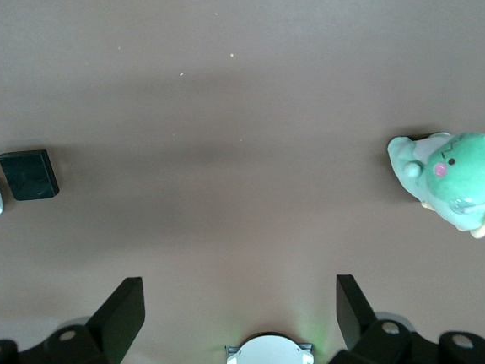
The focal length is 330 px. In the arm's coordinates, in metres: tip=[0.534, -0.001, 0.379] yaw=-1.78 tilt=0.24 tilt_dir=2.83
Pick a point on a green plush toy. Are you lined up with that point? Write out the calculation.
Green plush toy: pixel (465, 176)
Going straight down, the gripper lands at: (257, 117)
Error right in the image ≈ 0.247 m
Error up in the image ≈ -0.037 m
Image right, in the arm's axes = (cos(yaw), sin(yaw)) = (cos(-1.78), sin(-1.78)) = (-0.208, -0.978)
Image up, in the arm's axes = (-sin(yaw), cos(yaw)) = (0.978, -0.208)
Move = error right × image right + error up × image up = 0.247 × (-0.208, -0.978) + (-0.037) × (0.978, -0.208) = (-0.088, -0.234) m
Target = tip + move = (0.534, -0.001) + (-0.088, -0.234) = (0.446, -0.235) m
Distance to move = √((-0.088)² + (-0.234)²) = 0.250 m
Lined up (within 0.02 m)? 0.250 ≥ 0.02, so no
